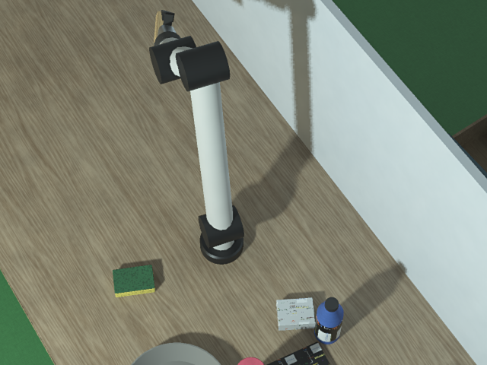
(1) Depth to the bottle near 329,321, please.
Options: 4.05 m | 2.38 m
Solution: 2.38 m
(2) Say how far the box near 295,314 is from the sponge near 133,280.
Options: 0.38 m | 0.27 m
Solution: 0.38 m
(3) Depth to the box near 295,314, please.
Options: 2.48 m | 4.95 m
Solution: 2.48 m
